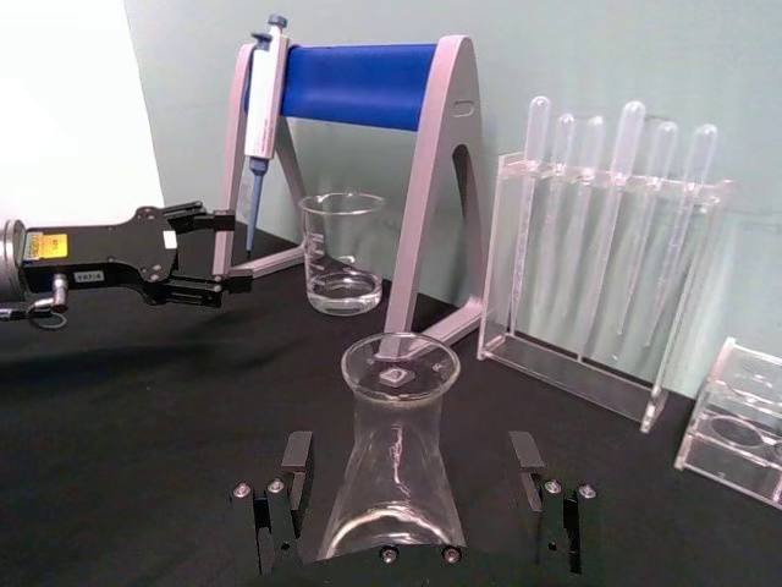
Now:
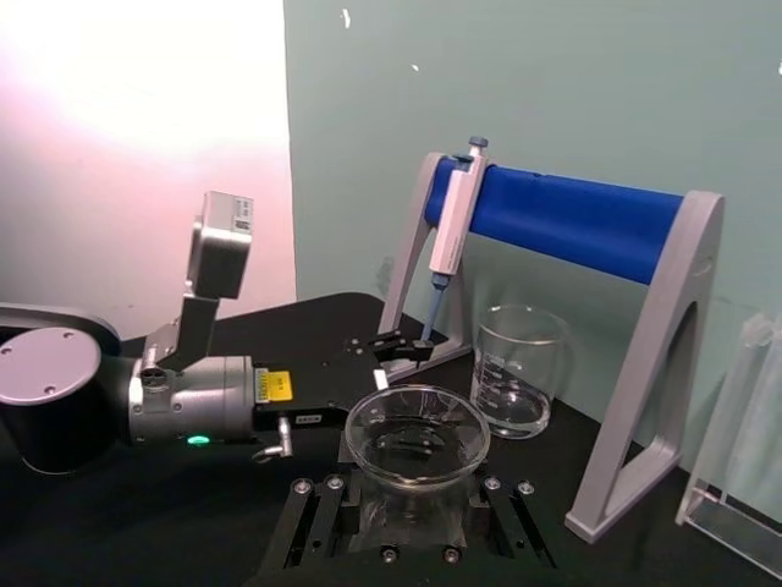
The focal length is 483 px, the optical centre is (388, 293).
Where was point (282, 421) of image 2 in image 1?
[58, 277]
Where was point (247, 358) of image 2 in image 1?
[15, 220]
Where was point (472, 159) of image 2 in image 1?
[271, 37]
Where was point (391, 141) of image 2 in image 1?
[229, 52]
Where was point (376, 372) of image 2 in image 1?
[166, 233]
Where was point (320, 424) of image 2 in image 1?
[106, 284]
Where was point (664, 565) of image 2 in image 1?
[455, 387]
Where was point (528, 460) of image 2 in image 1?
[355, 328]
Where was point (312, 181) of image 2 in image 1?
[166, 109]
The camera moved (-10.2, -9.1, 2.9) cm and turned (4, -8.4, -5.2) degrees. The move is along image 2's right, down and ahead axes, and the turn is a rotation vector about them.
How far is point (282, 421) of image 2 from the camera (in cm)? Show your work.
In image 1: (58, 277)
Lens distortion: small
Without the rotation = (58, 277) rotated by (-4, 8.4, 5.2) degrees = (154, 286)
Disparity in y = 286 - 421 = -135 px
Pixels from centre = 286 - 293 = -7 px
Depth = (focal length × move down - pixels from centre × move ahead) / disparity = (483 × (-9.1) - (-7) × 2.9) / (-135) = (-4395.3 - (-20.3)) / (-135) = -4375 / (-135) = 32.4 cm
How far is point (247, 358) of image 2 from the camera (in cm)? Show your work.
In image 1: (15, 220)
Lens distortion: small
Without the rotation = (15, 220) rotated by (-4, 8.4, 5.2) degrees = (126, 232)
Disparity in y = 232 - 358 = -126 px
Pixels from centre = 232 - 293 = -61 px
Depth = (focal length × move down - pixels from centre × move ahead) / disparity = (483 × (-9.1) - (-61) × 2.9) / (-126) = (-4395.3 - (-176.9)) / (-126) = -4218.4 / (-126) = 33.5 cm
